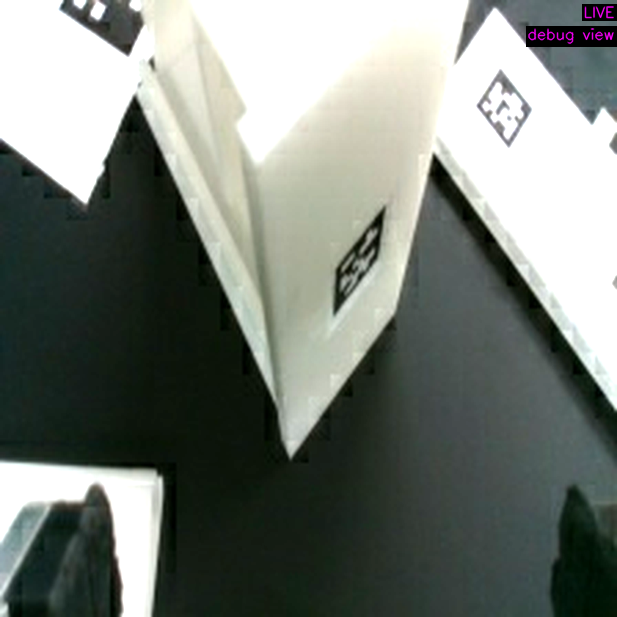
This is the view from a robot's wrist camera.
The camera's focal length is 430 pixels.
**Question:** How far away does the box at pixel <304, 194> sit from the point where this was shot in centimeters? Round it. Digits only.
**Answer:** 9

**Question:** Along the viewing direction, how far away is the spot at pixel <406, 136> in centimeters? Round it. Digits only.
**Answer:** 12

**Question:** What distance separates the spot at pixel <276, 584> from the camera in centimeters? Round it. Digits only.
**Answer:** 17

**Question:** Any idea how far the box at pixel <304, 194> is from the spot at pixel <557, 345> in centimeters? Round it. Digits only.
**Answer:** 15

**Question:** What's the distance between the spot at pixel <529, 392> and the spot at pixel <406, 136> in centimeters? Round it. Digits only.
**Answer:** 11

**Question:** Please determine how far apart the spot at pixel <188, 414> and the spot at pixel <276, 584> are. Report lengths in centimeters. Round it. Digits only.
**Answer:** 6

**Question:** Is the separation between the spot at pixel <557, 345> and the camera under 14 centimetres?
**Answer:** No

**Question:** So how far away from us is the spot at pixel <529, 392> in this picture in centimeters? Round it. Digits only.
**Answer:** 19

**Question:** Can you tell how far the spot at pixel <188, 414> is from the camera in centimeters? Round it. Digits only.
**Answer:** 19

